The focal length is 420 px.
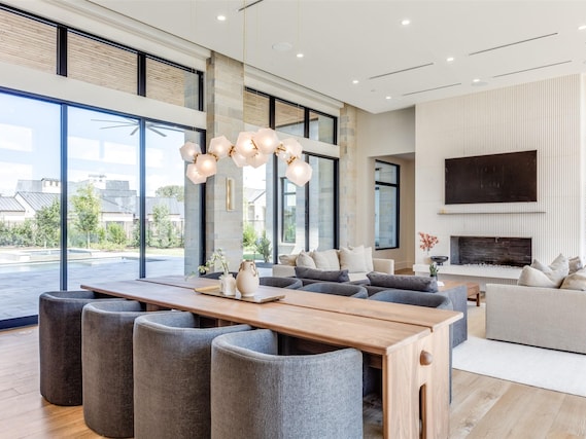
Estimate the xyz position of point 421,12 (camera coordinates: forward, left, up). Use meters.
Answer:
(5.09, -1.54, 2.47)

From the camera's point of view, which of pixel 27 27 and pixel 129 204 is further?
pixel 129 204

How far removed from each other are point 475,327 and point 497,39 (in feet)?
12.7

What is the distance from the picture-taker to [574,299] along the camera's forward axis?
13.6 feet

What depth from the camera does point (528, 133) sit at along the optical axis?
759 cm

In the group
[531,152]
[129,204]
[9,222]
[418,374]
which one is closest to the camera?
[418,374]

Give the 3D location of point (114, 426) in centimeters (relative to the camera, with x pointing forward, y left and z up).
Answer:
(249, 105, -122)

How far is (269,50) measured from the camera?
6313 millimetres

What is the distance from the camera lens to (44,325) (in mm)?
2921

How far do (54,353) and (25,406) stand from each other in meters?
0.43

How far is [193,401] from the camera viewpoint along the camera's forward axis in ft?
6.86

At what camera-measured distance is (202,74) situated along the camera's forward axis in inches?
274

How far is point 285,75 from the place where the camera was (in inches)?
292

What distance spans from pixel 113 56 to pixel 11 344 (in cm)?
394

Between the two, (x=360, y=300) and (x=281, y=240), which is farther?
(x=281, y=240)

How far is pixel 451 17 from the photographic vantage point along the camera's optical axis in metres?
5.22

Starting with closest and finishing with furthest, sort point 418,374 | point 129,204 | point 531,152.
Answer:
point 418,374, point 129,204, point 531,152

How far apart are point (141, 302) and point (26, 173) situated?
3.14m

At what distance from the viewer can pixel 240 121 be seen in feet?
23.6

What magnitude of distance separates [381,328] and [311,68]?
5766mm

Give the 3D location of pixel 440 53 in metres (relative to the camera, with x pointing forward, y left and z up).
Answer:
(6.33, -2.19, 2.47)

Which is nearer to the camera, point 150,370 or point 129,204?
point 150,370

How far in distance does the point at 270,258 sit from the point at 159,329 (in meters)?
6.36
